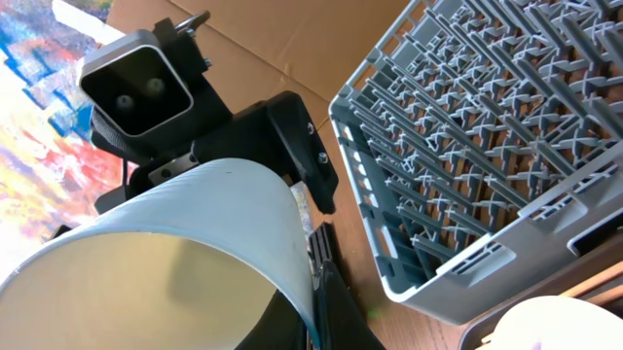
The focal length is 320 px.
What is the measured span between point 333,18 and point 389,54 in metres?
0.198

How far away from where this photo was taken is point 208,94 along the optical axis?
0.185 meters

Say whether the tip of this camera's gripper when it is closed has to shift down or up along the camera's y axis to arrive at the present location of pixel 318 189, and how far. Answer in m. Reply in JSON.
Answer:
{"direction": "up", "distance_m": 0.027}

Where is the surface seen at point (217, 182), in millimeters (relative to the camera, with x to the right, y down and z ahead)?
(-30, 3, 104)

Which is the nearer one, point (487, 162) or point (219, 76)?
point (487, 162)

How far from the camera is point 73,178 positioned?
89.2 centimetres

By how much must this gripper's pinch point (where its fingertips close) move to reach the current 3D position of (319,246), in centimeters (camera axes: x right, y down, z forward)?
(2.3, 11.7, 56.6)

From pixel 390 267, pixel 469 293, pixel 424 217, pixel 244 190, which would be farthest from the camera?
pixel 424 217

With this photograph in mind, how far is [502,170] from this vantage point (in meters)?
0.394

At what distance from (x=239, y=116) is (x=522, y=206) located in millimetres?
320

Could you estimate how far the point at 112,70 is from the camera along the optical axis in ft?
0.497

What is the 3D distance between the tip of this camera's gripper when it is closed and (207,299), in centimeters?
6.1

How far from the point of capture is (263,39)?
31.13 inches

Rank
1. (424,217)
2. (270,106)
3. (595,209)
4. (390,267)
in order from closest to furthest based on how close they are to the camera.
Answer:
1. (270,106)
2. (595,209)
3. (390,267)
4. (424,217)

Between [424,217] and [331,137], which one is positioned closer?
[424,217]

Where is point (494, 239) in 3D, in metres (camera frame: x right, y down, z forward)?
(0.168, 0.060, 0.284)

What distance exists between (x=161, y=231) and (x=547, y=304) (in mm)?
332

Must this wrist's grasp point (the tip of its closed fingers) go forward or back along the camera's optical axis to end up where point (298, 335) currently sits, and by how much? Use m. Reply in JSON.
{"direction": "back", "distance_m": 0.037}

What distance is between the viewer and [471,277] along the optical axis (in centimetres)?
32.5

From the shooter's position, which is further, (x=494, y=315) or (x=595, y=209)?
(x=494, y=315)

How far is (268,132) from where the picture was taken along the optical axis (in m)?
0.189

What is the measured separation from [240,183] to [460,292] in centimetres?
31.1

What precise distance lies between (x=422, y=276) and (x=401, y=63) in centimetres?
43.5

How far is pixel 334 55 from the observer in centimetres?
81.3

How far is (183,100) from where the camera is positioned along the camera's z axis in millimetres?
177

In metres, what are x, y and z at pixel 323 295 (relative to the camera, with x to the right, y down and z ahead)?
(0.003, 0.028, 0.072)
